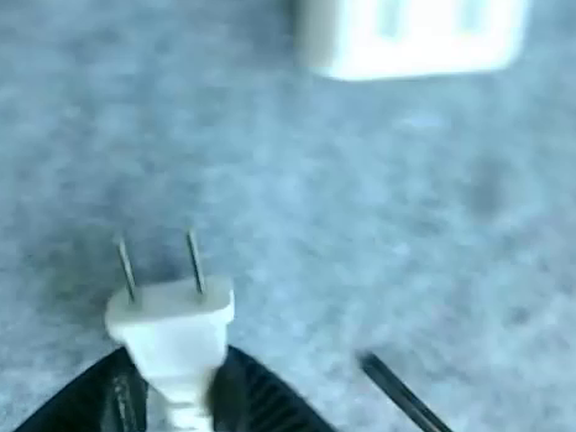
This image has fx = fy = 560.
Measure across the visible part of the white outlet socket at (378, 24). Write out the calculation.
Actual size: about 4.1 cm
Opposite edges: (297, 24), (527, 24)
Size in pixels = 527 - 297 = 230 px
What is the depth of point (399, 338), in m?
0.124
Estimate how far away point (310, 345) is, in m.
0.123
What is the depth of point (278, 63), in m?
0.099
